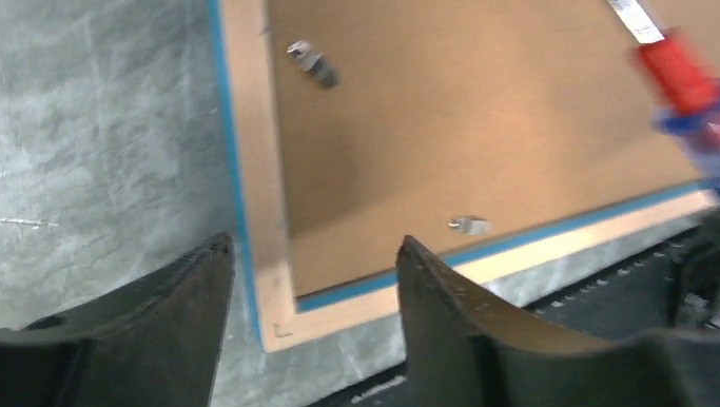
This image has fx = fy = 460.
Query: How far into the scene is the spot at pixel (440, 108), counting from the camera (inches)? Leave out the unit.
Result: 8.0
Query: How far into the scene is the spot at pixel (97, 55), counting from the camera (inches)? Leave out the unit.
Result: 5.5
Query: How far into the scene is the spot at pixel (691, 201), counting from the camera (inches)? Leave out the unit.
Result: 12.5
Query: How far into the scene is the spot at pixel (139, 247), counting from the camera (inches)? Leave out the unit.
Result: 6.6
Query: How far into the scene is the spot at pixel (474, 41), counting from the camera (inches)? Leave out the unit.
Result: 8.0
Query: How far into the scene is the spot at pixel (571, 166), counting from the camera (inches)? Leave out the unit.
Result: 10.3
